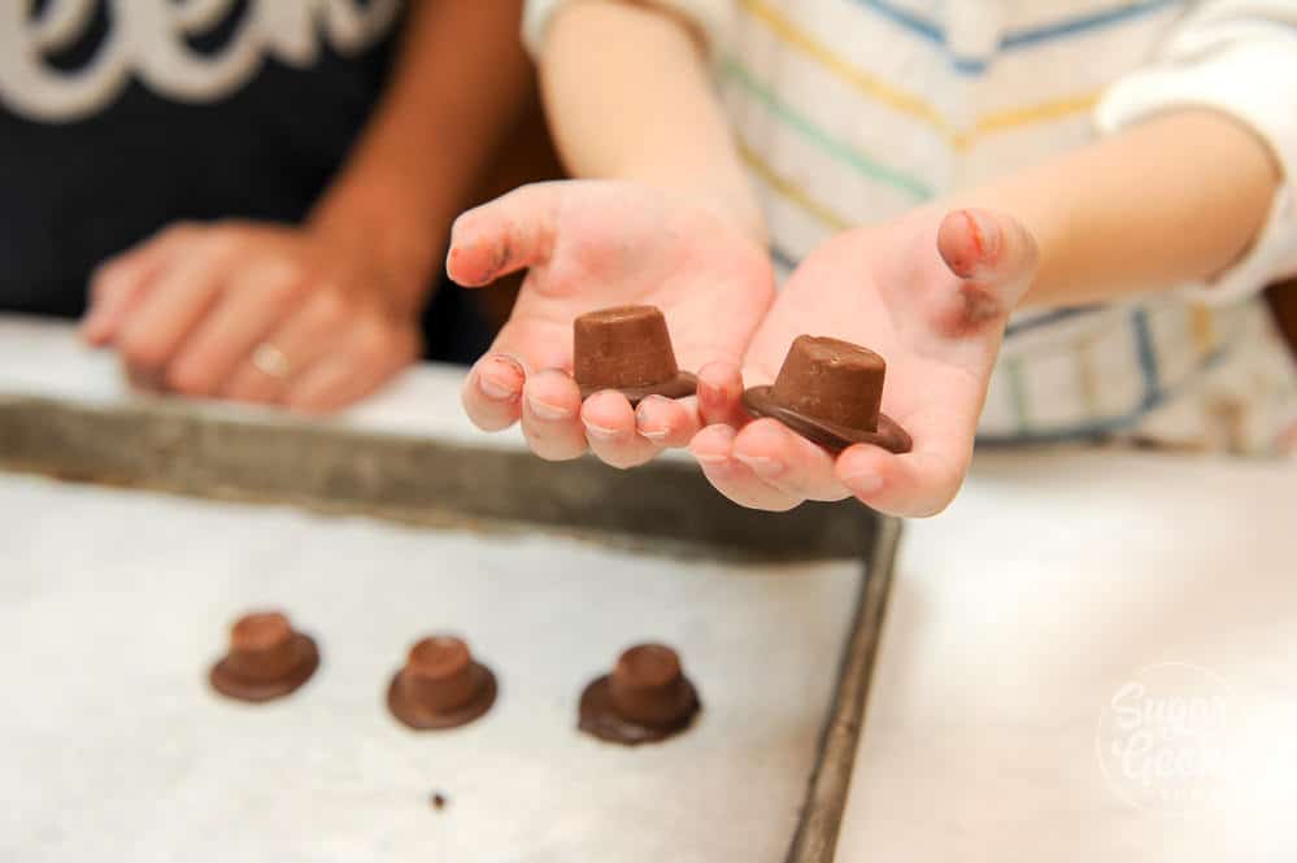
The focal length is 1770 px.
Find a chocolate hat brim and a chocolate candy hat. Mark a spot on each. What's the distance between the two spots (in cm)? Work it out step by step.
Chocolate hat brim: pixel (826, 428), depth ≈ 42.6 cm
Chocolate candy hat: pixel (830, 396), depth ≈ 42.6 cm
Offset across the image ≈ 0.8 cm
Depth offset = 42.6 − 42.6 = 0.0 cm
Distance = √(offset across the image² + depth offset²) = √(0.8² + 0.0²) = 0.8 cm
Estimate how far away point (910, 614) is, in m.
0.540
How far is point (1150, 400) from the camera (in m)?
0.630
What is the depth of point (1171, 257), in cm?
52.1
